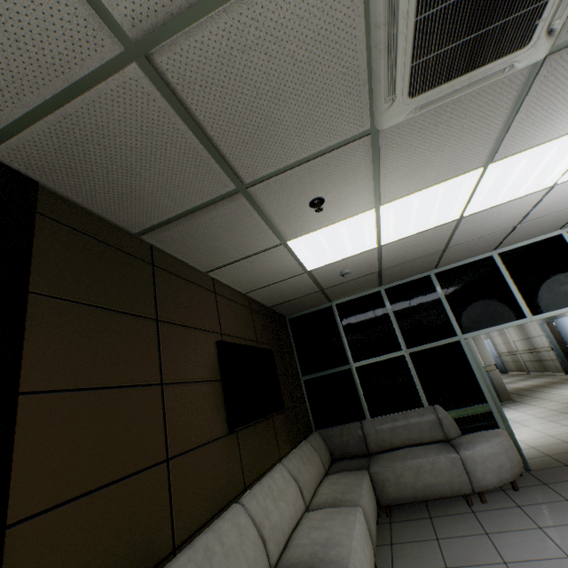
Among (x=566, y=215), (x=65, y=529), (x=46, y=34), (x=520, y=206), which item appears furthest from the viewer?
(x=566, y=215)

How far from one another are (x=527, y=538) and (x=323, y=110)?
4.27 m

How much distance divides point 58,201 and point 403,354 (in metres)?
5.19

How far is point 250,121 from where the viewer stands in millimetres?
1626

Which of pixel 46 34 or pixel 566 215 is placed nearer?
pixel 46 34

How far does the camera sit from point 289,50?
1335 millimetres

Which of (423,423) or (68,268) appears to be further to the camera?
(423,423)

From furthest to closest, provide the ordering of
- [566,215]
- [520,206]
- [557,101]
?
[566,215], [520,206], [557,101]

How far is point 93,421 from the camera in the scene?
155 cm

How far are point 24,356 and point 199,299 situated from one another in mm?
1681

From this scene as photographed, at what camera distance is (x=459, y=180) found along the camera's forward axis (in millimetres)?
2697

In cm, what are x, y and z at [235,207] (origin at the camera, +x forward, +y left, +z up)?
(230, 39, 62)

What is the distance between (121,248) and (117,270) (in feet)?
0.65

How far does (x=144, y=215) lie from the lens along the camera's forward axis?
214 centimetres

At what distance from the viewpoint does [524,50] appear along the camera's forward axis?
1550 millimetres

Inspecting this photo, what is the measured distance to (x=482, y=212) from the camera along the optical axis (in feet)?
11.4

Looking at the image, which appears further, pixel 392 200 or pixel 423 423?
pixel 423 423

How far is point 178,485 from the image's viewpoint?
6.40 feet

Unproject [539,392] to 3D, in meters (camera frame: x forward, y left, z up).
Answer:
(9.14, -8.21, -3.50)

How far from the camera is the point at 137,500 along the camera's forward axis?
5.38 ft

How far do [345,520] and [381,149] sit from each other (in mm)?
3266

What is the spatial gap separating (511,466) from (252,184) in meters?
4.77

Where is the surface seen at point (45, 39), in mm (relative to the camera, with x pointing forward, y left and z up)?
(1104, 926, 950)
